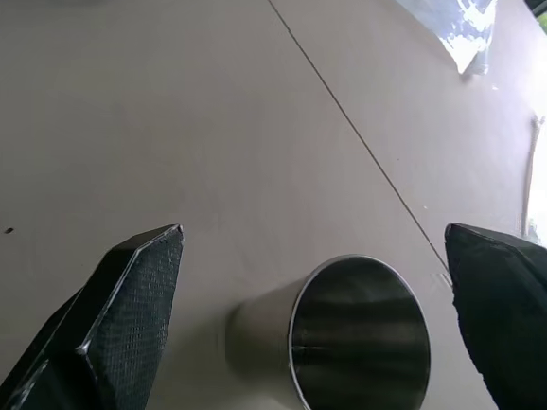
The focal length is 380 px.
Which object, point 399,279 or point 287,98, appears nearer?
point 399,279

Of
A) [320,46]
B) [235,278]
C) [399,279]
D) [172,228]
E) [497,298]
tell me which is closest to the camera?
[497,298]

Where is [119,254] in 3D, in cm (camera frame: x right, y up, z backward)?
(-3.1, -1.0, -7.4)

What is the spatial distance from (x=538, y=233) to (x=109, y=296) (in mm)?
387

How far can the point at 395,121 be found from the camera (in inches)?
11.45

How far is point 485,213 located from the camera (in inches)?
12.31

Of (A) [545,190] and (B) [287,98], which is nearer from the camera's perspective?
(B) [287,98]

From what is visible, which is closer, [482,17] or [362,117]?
[362,117]

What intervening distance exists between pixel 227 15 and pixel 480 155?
0.250 m

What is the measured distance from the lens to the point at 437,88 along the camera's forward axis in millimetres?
331

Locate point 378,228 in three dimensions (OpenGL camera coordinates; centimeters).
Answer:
(7.2, -1.6, -25.3)

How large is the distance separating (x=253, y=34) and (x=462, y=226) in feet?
0.673

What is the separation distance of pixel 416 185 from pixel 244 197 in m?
0.145

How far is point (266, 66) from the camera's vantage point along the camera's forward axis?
245mm

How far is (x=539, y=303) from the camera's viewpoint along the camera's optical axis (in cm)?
6.3

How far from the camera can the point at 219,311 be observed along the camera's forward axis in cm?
18.7

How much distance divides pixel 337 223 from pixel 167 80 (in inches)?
5.27

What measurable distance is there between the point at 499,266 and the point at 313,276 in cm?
7.5

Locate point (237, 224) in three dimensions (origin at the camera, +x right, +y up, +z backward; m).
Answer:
(-0.020, -0.011, -0.205)

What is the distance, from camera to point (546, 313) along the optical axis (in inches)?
2.44

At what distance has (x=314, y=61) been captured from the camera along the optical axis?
0.877 feet

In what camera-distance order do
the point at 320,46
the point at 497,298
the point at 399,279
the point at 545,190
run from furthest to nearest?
the point at 545,190 > the point at 320,46 > the point at 399,279 > the point at 497,298

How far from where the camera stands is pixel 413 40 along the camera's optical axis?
0.332m
